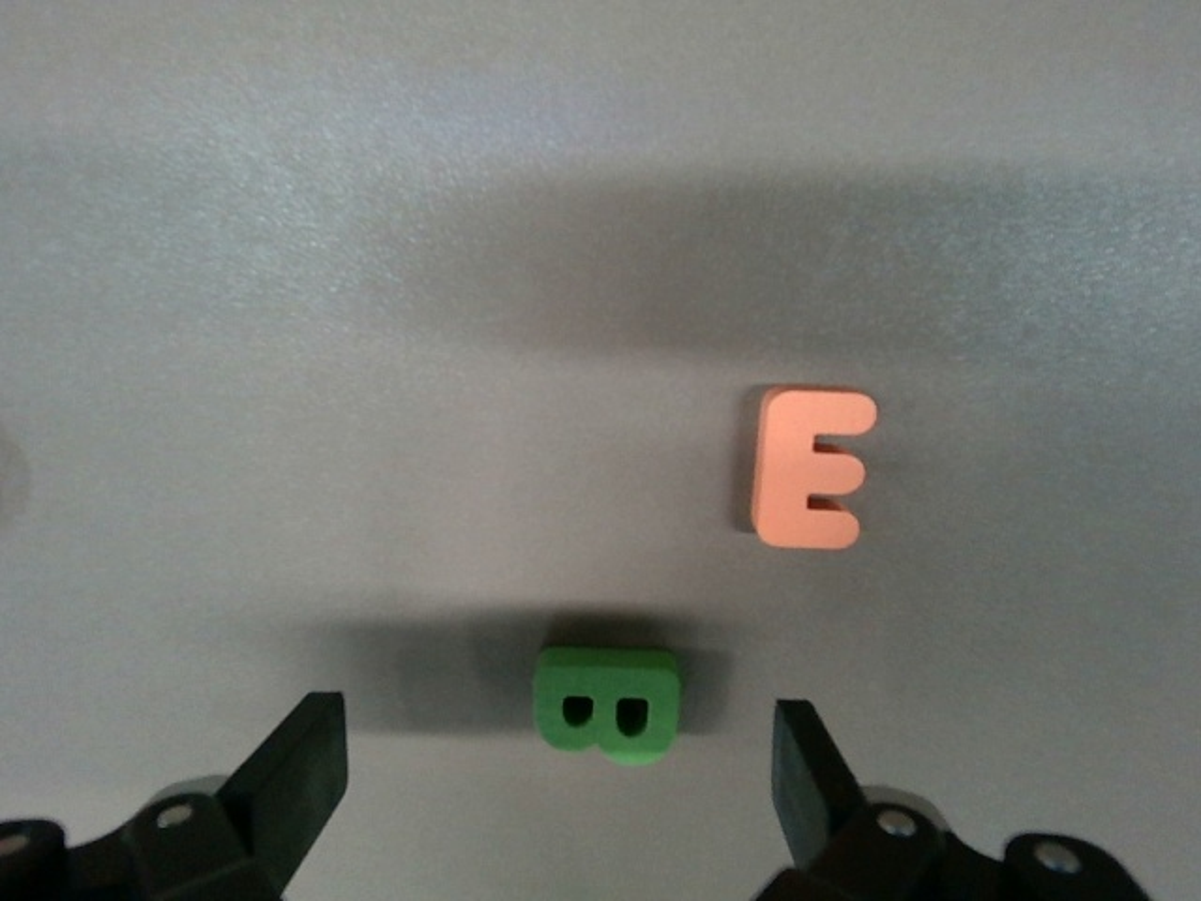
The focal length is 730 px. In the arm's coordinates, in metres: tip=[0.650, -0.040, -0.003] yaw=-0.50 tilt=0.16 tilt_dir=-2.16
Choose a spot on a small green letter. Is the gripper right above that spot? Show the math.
Small green letter: at (610, 699)
Going straight down, the gripper lands at: (560, 733)
Error right in the image ~ 0.012 m
Error up in the image ~ 0.012 m
Image right, in the arm's axes = (cos(yaw), sin(yaw)) = (cos(-0.50), sin(-0.50)) = (0.878, -0.479)
Image up, in the arm's axes = (-sin(yaw), cos(yaw)) = (0.479, 0.878)
Move = error right * image right + error up * image up = 0.012 * (0.878, -0.479) + 0.012 * (0.479, 0.878) = (0.016, 0.005) m
Goal = tip + move = (0.650, -0.040) + (0.016, 0.005) = (0.666, -0.035) m
Distance to move = sqrt(0.016**2 + 0.005**2) = 0.017 m
Lined up (within 0.02 m)? 0.017 < 0.02, so yes
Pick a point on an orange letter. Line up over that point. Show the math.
Orange letter: at (798, 470)
Going straight down, the gripper lands at: (560, 733)
Error right in the image ~ 0.050 m
Error up in the image ~ 0.063 m
Image right, in the arm's axes = (cos(yaw), sin(yaw)) = (cos(-0.50), sin(-0.50)) = (0.878, -0.479)
Image up, in the arm's axes = (-sin(yaw), cos(yaw)) = (0.479, 0.878)
Move = error right * image right + error up * image up = 0.050 * (0.878, -0.479) + 0.063 * (0.479, 0.878) = (0.074, 0.031) m
Goal = tip + move = (0.650, -0.040) + (0.074, 0.031) = (0.724, -0.009) m
Distance to move = sqrt(0.074**2 + 0.031**2) = 0.080 m
Lined up to begin with (within 0.02 m)? 0.080 >= 0.02, so no
